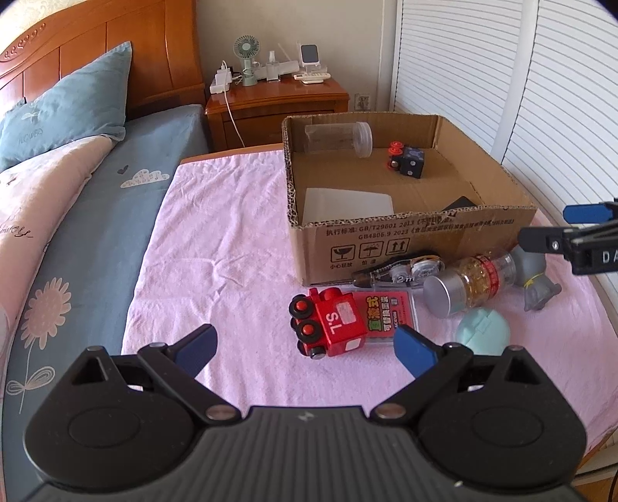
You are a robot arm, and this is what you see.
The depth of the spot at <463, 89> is 68.7 cm.
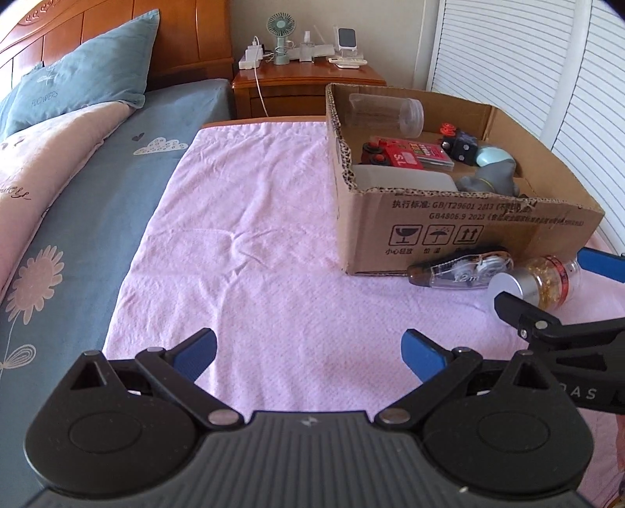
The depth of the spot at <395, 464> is 4.4 cm.
